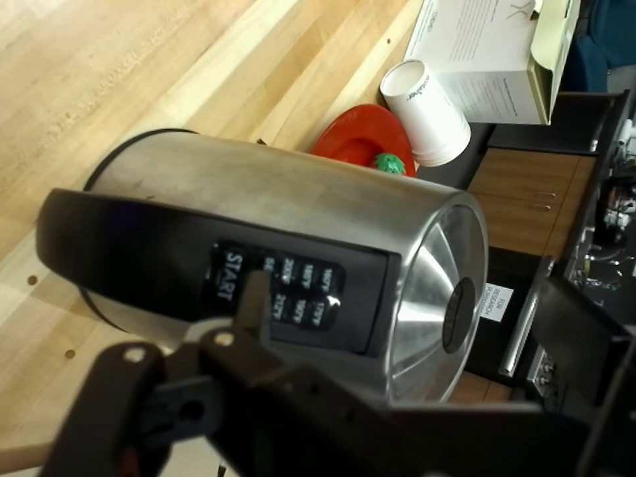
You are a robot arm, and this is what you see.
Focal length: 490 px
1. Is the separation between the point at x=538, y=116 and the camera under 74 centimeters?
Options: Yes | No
Yes
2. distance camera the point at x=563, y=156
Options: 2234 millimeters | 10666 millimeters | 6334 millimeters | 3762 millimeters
3762 millimeters
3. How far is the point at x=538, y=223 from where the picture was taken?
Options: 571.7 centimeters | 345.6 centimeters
345.6 centimeters
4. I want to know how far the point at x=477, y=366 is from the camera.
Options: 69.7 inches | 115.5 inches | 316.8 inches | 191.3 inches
115.5 inches
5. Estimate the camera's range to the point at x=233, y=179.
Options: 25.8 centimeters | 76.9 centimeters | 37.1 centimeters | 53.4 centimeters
25.8 centimeters
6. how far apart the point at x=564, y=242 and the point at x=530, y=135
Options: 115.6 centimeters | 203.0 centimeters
115.6 centimeters
